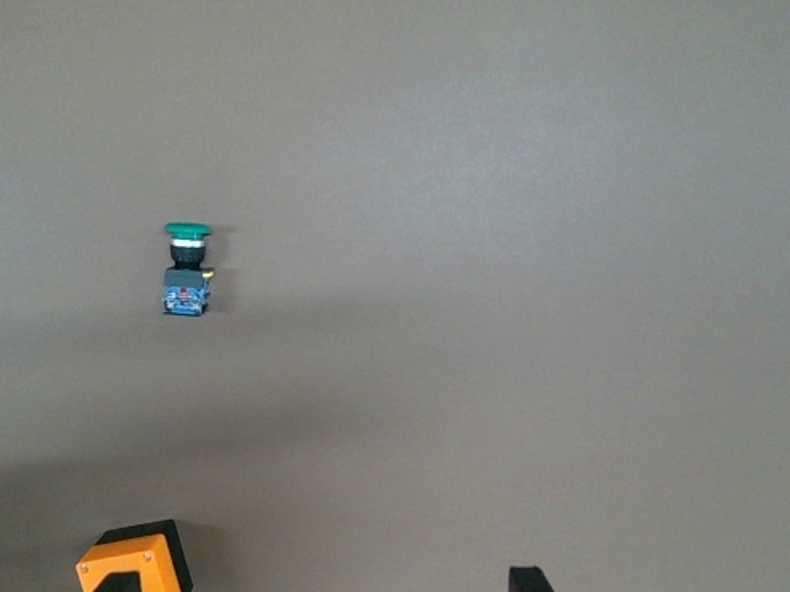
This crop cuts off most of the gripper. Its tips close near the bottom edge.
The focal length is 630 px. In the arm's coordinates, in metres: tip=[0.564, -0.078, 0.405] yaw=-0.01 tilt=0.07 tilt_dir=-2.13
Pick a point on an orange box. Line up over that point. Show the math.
Orange box: pixel (144, 555)
Going straight down, the gripper lands at: (366, 340)
Error right in the image: about -0.197 m
Error up in the image: about -0.182 m
Image right, in the arm's axes = (cos(yaw), sin(yaw)) = (cos(-0.01), sin(-0.01)) = (1.000, -0.010)
Image up, in the arm's axes = (-sin(yaw), cos(yaw)) = (0.010, 1.000)
Move = error right * image right + error up * image up = -0.197 * (1.000, -0.010) + (-0.182) * (0.010, 1.000) = (-0.199, -0.180) m
New position = tip + move = (0.564, -0.078) + (-0.199, -0.180) = (0.365, -0.258) m
Distance to move = sqrt((-0.199)^2 + (-0.180)^2) = 0.268 m
Lined up before moving (within 0.02 m)? 0.268 >= 0.02, so no
